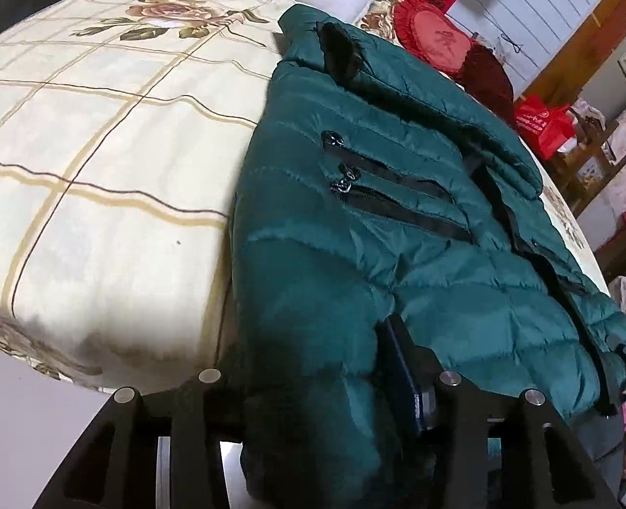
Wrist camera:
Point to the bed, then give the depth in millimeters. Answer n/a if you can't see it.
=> (91, 140), 139mm
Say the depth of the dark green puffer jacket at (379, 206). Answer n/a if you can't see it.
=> About 164mm
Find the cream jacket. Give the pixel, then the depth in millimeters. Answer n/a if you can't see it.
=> n/a
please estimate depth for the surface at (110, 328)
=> About 100mm
